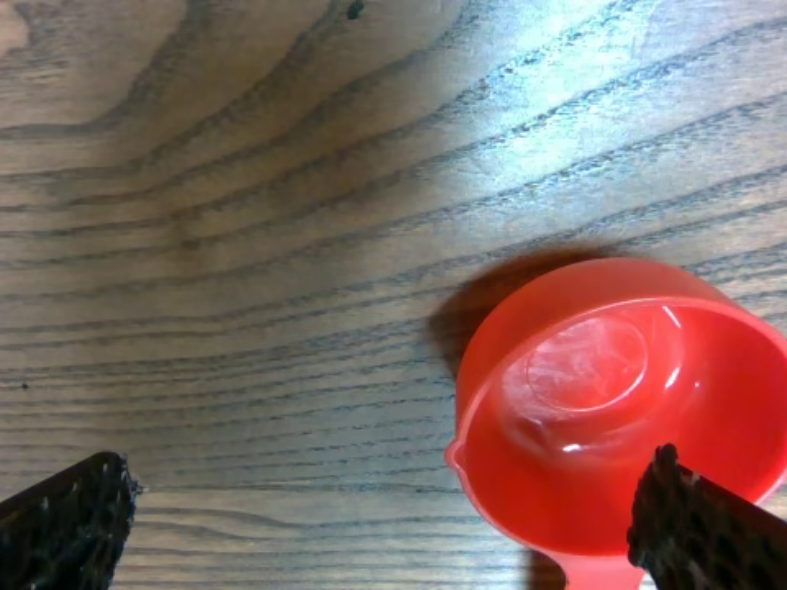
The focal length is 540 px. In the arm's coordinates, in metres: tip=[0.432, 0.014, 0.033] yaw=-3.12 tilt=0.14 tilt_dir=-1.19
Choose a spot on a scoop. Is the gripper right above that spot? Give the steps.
Scoop: pixel (622, 363)
Going straight down, the gripper lands at: (396, 383)
Offset right in the picture ≈ 0.051 m
Offset up in the picture ≈ 0.011 m
Picture right, in the arm's axes = (cos(yaw), sin(yaw)) = (cos(-3.12), sin(-3.12)) = (-1.000, -0.022)
Picture up, in the arm's axes = (-sin(yaw), cos(yaw)) = (0.022, -1.000)
Move = offset right × picture right + offset up × picture up = 0.051 × (-1.000, -0.022) + 0.011 × (0.022, -1.000) = (-0.051, -0.012) m
Target = tip + move = (0.432, 0.014) + (-0.051, -0.012) = (0.381, 0.002) m
Length of the move = √((-0.051)² + (-0.012)²) = 0.052 m
Lined up (within 0.02 m)? 0.052 ≥ 0.02, so no
